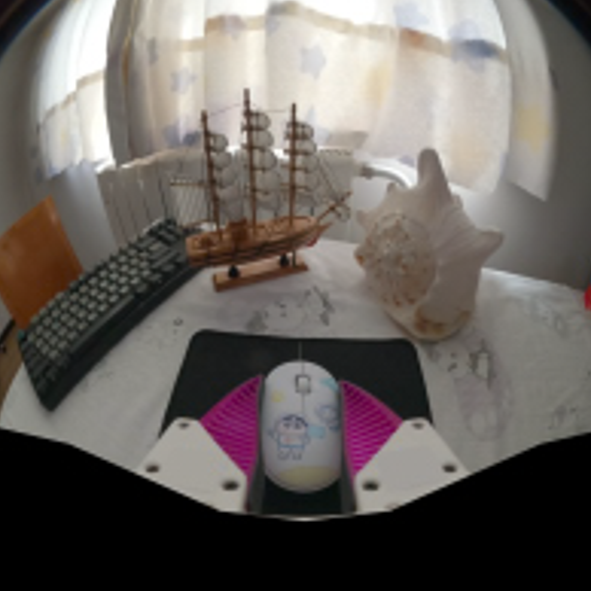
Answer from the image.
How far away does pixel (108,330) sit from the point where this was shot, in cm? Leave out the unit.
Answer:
25.1
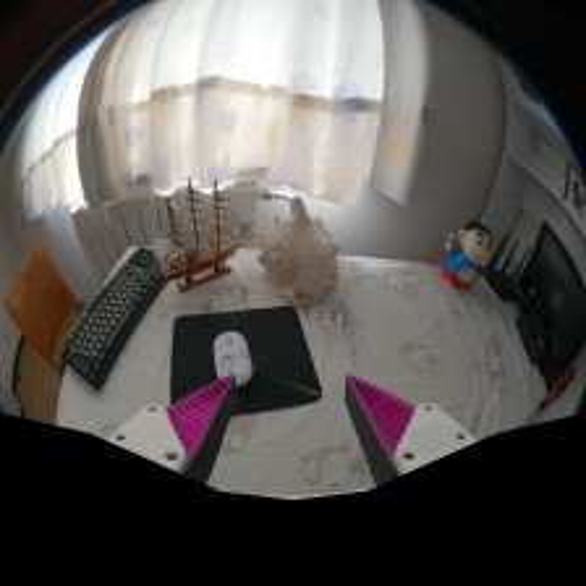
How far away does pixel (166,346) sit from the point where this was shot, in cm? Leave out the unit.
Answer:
36.4
